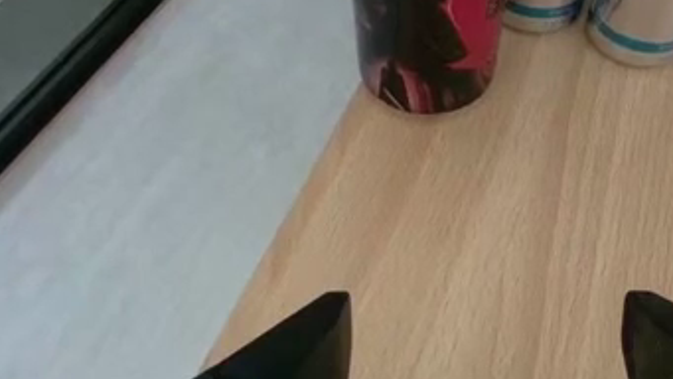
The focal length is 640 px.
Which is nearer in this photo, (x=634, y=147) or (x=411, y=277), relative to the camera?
(x=411, y=277)

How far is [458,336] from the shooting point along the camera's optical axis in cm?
23.5

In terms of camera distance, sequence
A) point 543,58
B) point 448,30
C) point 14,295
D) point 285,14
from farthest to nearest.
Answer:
point 285,14
point 14,295
point 543,58
point 448,30

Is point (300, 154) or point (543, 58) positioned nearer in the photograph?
point (543, 58)

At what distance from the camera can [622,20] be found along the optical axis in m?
0.285

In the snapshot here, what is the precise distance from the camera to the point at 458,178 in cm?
27.5

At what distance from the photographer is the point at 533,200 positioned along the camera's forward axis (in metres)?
0.265

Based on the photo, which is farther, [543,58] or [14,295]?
[14,295]

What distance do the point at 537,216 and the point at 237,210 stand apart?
9.62 inches

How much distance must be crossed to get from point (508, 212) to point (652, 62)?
0.113 metres

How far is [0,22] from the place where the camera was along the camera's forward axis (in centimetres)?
187.3

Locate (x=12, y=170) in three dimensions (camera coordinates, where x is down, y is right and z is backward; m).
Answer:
(-0.013, -0.228, -0.491)

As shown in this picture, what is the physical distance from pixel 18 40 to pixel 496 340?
1881 mm

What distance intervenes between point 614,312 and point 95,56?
452 mm

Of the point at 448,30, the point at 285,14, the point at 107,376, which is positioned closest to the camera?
the point at 448,30

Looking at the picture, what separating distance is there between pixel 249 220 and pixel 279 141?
69 mm

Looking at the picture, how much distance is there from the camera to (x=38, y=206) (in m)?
0.471

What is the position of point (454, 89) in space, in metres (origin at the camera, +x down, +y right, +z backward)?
(-0.044, 0.053, -0.278)

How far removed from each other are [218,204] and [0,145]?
0.165 metres

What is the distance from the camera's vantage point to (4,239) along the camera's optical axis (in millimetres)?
458

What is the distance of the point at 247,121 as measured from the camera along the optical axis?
49.6 centimetres

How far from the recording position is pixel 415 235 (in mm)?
261

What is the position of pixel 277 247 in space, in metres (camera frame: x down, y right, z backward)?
(0.024, -0.023, -0.264)
